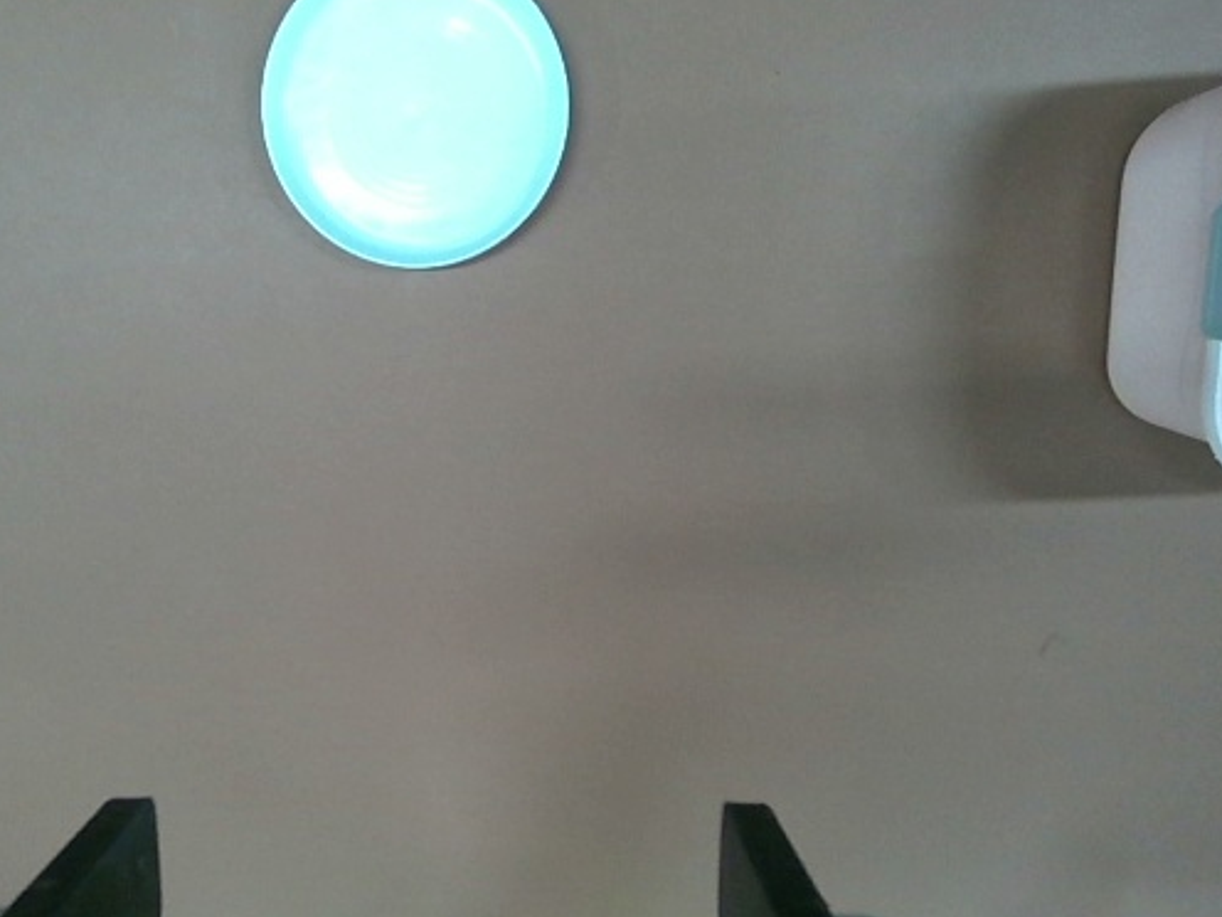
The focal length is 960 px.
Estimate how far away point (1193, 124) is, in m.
0.503
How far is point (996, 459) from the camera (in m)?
0.625
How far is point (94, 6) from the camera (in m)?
0.579
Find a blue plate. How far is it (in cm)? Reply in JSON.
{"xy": [417, 203], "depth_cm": 59.5}
